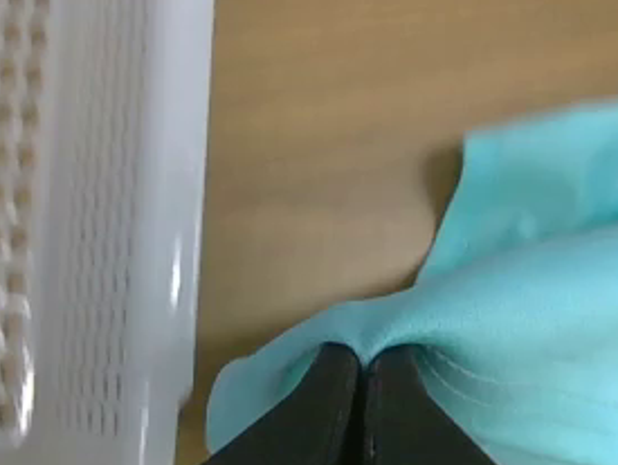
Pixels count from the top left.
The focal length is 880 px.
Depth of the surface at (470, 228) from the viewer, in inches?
15.5 in
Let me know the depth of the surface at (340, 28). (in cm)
39.6 cm
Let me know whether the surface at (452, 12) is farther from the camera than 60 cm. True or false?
false
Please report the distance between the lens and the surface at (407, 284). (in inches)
15.2 in
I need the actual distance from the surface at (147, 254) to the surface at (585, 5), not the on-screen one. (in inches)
11.0 in
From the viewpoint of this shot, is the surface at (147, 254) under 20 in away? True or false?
true
